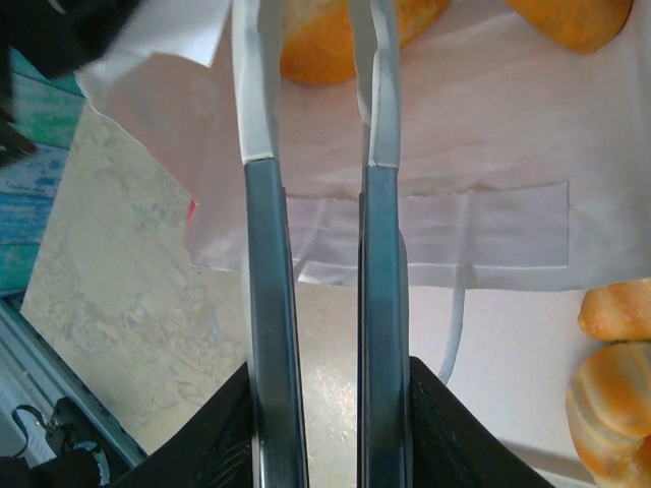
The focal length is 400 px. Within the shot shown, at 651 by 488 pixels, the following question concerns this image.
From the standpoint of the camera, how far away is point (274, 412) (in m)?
0.078

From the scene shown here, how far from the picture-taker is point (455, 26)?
0.929 ft

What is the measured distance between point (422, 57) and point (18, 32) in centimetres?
25.4

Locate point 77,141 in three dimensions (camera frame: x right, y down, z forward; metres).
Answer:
(-0.326, -0.132, 0.520)

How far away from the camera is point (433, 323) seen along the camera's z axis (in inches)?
11.79

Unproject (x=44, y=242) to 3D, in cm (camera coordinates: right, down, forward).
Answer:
(-39.3, 0.1, 55.1)

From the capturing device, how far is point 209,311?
40.7cm

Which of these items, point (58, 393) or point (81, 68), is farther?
point (58, 393)

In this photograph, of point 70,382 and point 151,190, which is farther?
point 70,382

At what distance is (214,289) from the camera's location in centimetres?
40.4

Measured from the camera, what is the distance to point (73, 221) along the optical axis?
52.0cm

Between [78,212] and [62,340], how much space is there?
6.74 inches

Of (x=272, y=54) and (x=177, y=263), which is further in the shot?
(x=177, y=263)

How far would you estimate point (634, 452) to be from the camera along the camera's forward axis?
7.93 inches

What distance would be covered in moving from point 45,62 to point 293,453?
131mm

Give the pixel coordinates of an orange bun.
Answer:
(317, 60)

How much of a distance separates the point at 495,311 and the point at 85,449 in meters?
0.485

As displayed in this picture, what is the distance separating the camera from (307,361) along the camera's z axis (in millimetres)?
352
